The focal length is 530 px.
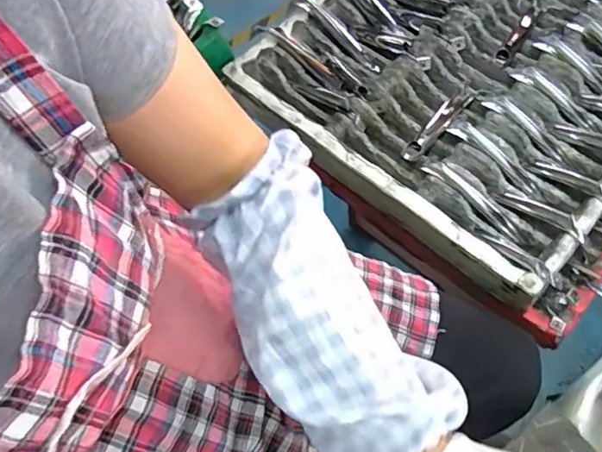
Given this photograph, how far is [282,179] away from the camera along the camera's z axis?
0.377 meters

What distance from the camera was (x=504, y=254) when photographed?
588 mm

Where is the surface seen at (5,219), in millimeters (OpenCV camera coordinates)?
(-117, -3, 250)

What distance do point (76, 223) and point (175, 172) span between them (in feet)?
0.398

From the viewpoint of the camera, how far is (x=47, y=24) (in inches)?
10.29

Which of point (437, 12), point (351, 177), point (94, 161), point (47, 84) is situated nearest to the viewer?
point (47, 84)

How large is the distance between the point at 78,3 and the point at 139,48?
0.035 m

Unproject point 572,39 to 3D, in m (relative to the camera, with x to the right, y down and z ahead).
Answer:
(0.410, -0.285, 0.726)

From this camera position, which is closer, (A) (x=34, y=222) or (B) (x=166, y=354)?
(A) (x=34, y=222)

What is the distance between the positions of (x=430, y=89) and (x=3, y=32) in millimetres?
622

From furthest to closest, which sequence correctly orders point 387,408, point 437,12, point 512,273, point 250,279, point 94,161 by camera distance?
point 437,12
point 512,273
point 250,279
point 387,408
point 94,161

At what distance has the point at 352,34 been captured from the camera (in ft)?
2.678

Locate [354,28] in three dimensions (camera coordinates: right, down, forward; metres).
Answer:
(0.089, -0.313, 0.828)

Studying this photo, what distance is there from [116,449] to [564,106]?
0.652 metres

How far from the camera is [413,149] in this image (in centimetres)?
71.3

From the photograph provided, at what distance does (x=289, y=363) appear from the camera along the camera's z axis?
1.243ft

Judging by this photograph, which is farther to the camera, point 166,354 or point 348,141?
point 348,141

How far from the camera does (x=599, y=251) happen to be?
69.3 centimetres

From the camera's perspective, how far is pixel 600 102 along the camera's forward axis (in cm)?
66.5

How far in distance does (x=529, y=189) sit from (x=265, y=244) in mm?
426

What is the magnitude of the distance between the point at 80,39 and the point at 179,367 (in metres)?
0.241

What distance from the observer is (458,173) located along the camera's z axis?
651 mm

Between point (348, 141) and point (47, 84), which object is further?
point (348, 141)
